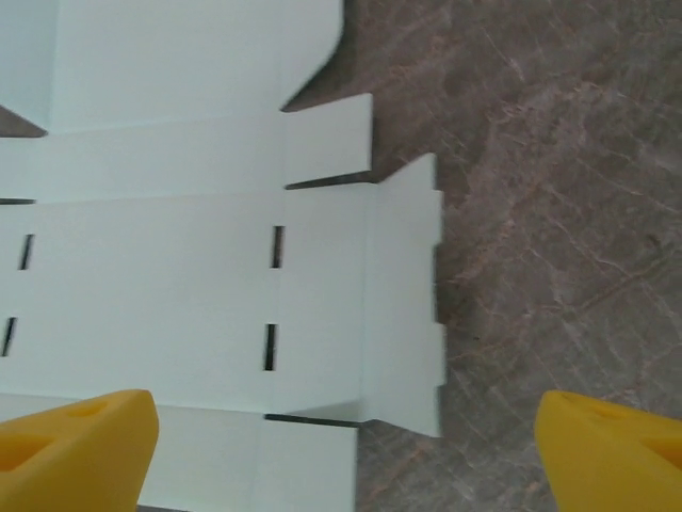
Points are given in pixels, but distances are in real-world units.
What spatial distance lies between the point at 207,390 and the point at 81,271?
96mm

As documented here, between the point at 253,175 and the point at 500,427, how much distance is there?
156 mm

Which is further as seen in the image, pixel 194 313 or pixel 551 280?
pixel 194 313

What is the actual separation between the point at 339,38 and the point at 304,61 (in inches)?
0.79

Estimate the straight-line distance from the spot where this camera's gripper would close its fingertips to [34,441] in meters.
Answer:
0.058

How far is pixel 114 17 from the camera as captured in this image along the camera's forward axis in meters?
0.236

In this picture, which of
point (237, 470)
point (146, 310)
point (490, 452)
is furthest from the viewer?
point (146, 310)

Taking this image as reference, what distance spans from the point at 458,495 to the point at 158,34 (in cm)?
27.0

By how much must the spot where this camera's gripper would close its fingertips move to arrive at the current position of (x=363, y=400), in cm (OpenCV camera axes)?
(0.8, 2.8, 8.5)

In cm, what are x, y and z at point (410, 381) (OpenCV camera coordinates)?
(2.6, 5.2, 16.8)

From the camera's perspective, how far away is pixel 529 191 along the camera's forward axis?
0.572 ft

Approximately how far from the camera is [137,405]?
3.39 inches

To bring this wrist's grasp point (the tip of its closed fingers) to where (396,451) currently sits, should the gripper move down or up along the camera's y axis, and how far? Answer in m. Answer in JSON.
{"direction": "down", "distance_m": 0.048}

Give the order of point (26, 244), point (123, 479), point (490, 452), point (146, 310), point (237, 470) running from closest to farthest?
point (123, 479) → point (490, 452) → point (237, 470) → point (146, 310) → point (26, 244)

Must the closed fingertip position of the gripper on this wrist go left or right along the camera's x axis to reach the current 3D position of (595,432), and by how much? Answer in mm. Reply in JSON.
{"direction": "right", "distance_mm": 44}

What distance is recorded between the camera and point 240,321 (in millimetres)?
196

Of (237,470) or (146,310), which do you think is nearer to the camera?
(237,470)

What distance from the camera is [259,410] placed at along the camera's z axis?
18.8 cm

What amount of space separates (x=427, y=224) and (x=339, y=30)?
0.106 m

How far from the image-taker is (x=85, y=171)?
0.227 metres

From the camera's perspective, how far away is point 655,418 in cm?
7.5

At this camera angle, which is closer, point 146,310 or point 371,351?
point 371,351

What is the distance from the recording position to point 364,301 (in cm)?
18.4

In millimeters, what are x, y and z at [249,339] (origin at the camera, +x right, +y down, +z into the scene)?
(-44, 41, 194)

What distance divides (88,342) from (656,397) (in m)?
0.256

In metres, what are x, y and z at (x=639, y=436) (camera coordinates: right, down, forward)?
(0.049, 0.031, 0.069)

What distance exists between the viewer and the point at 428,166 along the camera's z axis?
184mm
